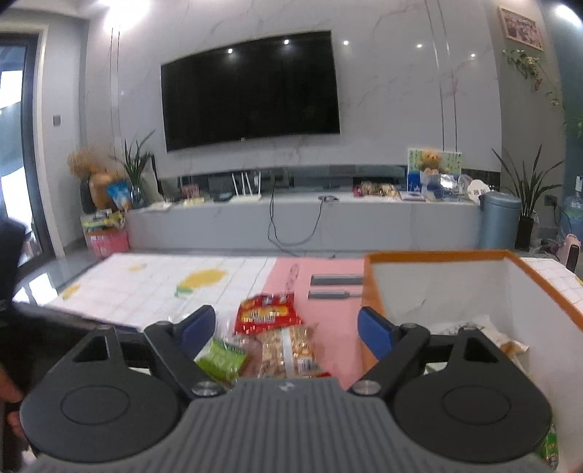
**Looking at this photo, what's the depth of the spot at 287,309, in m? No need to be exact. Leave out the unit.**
0.4

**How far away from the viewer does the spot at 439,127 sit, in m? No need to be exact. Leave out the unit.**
1.5

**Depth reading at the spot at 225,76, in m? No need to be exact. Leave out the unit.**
1.5

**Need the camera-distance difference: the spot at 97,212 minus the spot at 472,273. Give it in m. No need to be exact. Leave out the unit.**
1.5

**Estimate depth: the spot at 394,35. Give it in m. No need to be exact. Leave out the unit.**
1.3

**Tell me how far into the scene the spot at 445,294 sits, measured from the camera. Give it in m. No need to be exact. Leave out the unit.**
0.3

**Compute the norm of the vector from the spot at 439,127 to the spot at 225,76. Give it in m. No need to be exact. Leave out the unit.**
1.4

